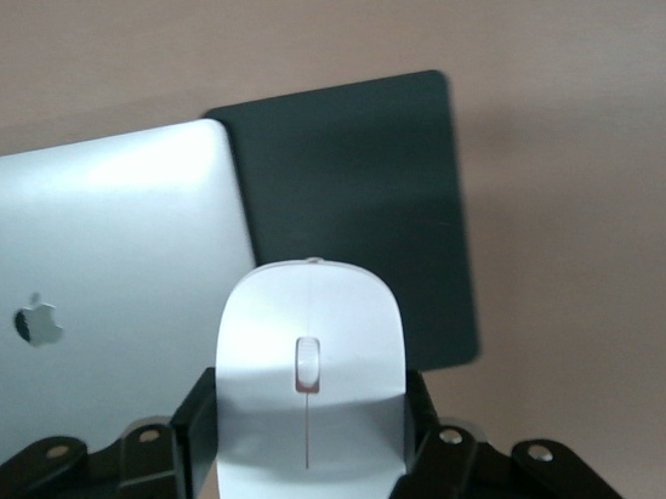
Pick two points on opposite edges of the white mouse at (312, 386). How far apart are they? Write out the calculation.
True size ≈ 5.4 cm
Edges: (216, 386), (404, 386)
Size in pixels = 404 - 216 = 188 px
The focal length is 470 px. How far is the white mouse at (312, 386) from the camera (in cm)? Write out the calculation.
Depth = focal length × true size / size in pixels = 470 × 5.4 / 188 = 13.5 cm
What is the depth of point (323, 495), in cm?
13.4
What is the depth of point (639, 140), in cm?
31.7
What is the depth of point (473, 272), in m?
0.33
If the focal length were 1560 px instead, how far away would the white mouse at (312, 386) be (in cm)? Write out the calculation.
Depth = focal length × true size / size in pixels = 1560 × 5.4 / 188 = 44.8 cm
